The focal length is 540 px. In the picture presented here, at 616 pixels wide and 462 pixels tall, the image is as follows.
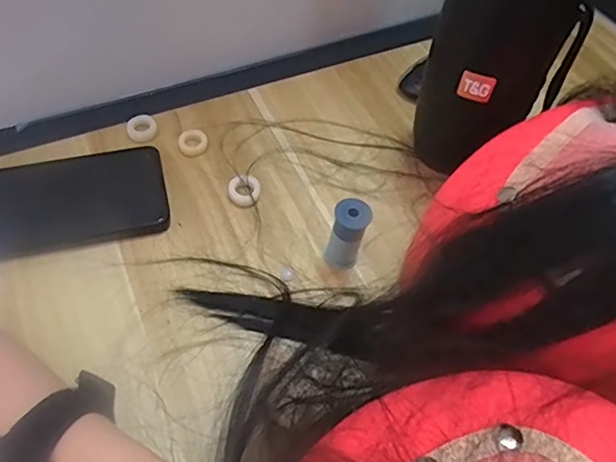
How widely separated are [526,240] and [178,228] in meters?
0.214

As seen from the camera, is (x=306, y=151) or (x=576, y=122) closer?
(x=576, y=122)

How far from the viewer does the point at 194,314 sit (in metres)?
0.338

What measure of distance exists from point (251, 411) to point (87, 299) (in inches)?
5.35

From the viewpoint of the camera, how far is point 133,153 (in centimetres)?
38.9

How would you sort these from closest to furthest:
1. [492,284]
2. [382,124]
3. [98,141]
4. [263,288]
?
[492,284]
[263,288]
[98,141]
[382,124]

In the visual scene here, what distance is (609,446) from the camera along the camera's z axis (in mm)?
220

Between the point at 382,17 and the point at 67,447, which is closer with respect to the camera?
the point at 67,447

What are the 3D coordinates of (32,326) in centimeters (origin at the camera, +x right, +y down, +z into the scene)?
(-16.7, 5.8, 31.6)

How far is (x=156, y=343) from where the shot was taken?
1.065 feet

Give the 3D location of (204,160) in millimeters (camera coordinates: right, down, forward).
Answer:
(-80, -54, 405)

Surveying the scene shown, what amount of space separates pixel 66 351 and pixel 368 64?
1.117ft

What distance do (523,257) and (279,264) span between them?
14.8 cm

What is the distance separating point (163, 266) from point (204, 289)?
1.26 inches

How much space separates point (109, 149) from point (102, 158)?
0.012 m

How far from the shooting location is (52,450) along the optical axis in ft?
0.711

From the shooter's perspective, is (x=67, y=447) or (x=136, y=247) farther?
(x=136, y=247)

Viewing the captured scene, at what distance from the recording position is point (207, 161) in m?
0.404

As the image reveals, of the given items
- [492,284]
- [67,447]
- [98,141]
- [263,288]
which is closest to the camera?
[67,447]

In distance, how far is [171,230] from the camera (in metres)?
0.369

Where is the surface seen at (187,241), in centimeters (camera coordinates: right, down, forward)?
(-8.3, 0.7, 36.6)

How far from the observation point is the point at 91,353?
0.315 m

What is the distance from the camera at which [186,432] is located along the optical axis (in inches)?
11.93
